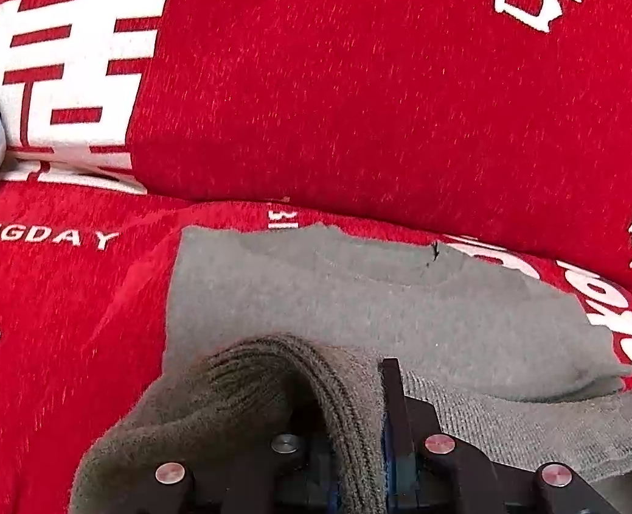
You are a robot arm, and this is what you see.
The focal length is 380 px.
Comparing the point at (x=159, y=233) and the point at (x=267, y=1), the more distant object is the point at (x=159, y=233).
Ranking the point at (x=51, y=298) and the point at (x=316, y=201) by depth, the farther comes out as the point at (x=316, y=201).
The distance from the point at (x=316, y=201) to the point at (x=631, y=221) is 449 mm.
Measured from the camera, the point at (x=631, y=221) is 395 mm away.
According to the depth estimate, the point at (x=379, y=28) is 327 mm from the camera.
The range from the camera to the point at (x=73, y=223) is 364 mm.
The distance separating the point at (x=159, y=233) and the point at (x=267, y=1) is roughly 278 mm.
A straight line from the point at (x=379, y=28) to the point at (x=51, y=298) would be 404 mm long.
